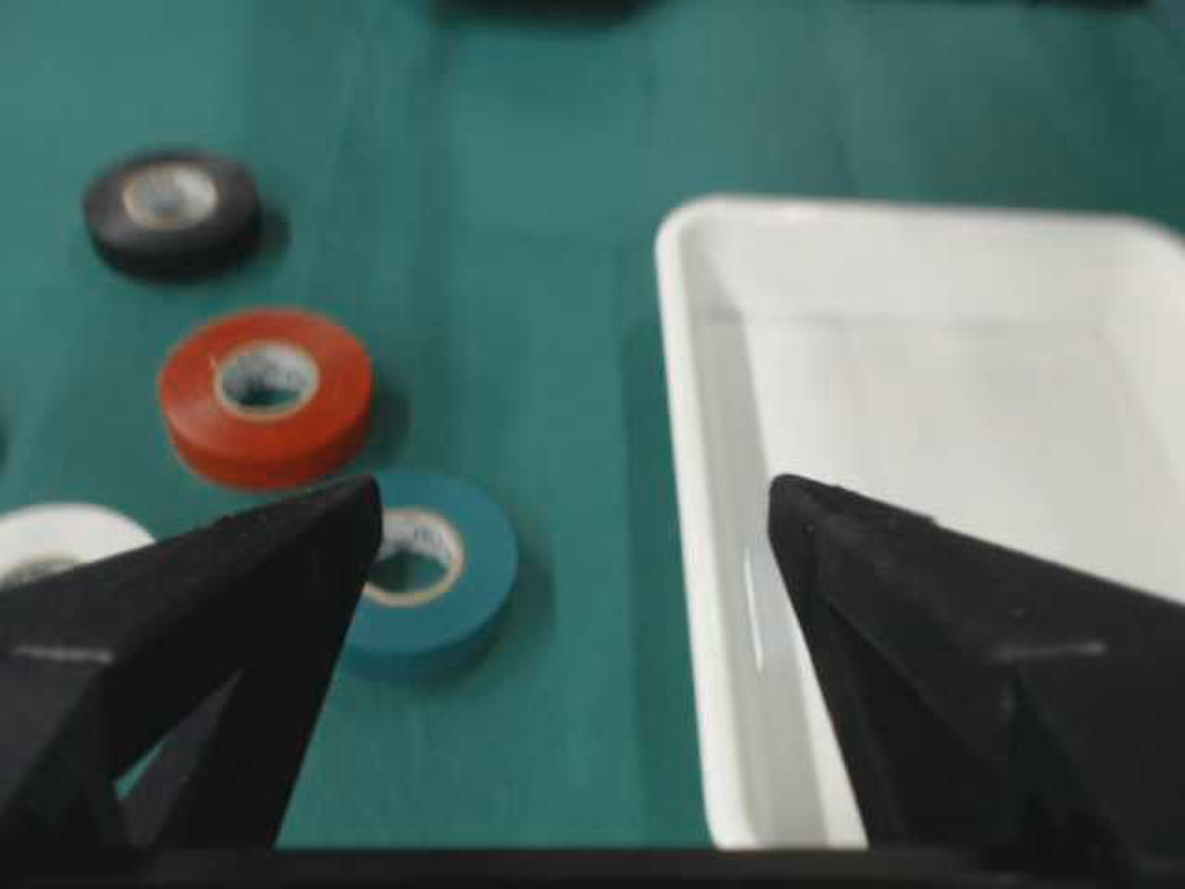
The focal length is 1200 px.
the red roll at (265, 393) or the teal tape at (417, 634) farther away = the red roll
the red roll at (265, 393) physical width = 7cm
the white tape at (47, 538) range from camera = 37cm
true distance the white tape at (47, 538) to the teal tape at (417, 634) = 12cm
